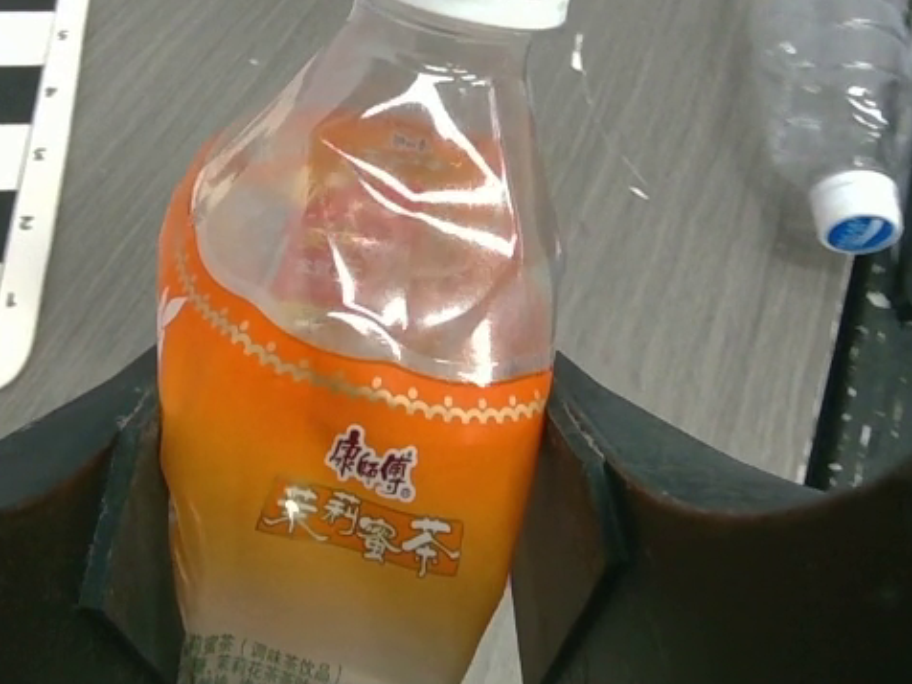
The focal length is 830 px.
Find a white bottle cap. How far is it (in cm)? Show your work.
Pixel: (851, 196)
Opposite edges: (849, 170), (862, 254)
Apparent size = sqrt((862 - 849)^2 + (254 - 170)^2) = 85 px
Real size ≈ 3.6 cm
Depth = focal length * real size / apparent size = 830 * 3.6 / 85 = 35.2 cm
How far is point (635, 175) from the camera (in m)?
0.386
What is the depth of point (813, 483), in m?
0.313
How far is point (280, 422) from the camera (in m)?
0.094
